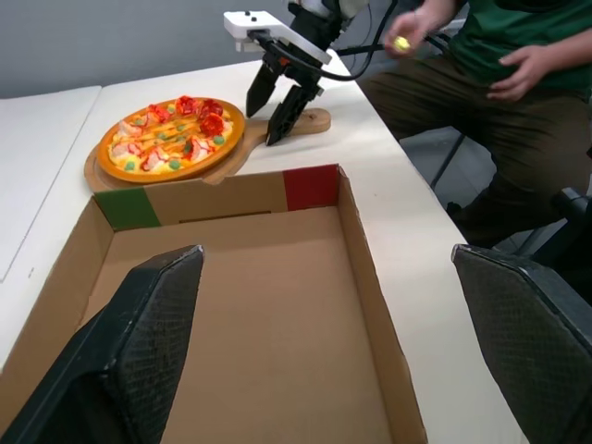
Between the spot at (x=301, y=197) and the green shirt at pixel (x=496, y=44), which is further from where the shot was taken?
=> green shirt at pixel (x=496, y=44)
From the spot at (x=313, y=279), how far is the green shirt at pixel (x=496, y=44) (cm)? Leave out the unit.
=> 86.8
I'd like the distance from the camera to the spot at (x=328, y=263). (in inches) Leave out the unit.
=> 11.5
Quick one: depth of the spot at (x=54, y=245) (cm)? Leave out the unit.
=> 32.8
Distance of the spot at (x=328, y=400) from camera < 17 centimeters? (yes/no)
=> No
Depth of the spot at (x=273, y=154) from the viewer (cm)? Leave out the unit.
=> 41.6
